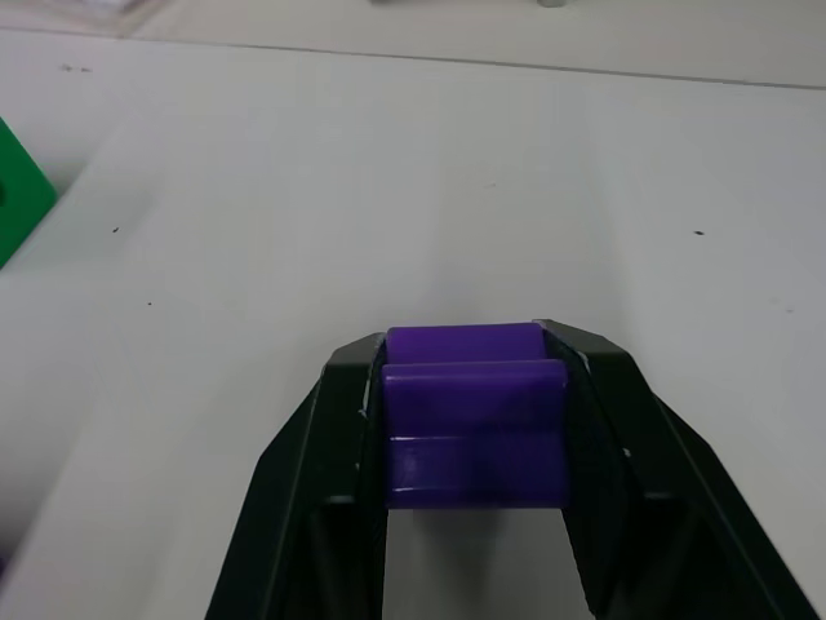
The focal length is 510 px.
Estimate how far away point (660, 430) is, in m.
0.062
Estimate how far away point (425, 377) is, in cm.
7.4
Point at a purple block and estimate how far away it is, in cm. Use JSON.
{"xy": [511, 341], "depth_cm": 8.8}
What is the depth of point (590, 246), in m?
0.143
